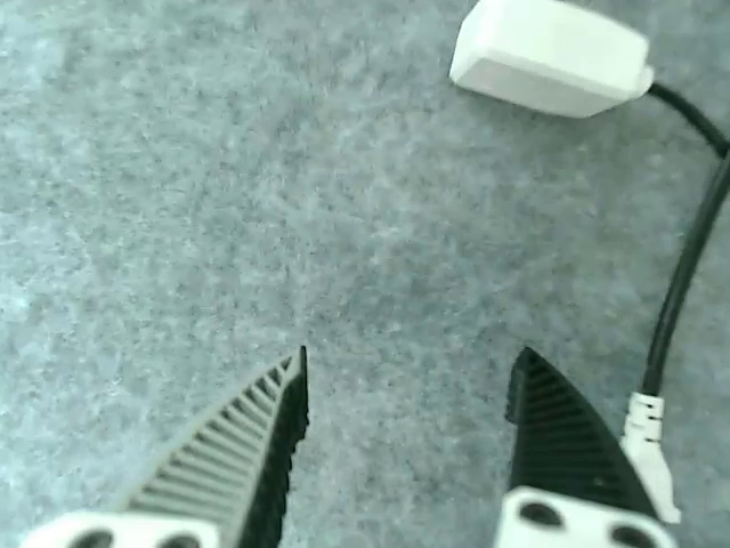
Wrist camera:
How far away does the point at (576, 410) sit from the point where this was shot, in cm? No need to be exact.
That's 10 cm.

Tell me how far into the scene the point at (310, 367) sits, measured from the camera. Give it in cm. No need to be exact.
The point at (310, 367) sits about 17 cm away.

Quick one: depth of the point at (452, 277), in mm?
It's 171 mm away.

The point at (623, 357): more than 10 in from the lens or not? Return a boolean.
False

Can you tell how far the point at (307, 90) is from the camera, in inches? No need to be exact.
Estimated at 7 in.

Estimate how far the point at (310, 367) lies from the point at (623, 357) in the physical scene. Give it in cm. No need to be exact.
~11 cm

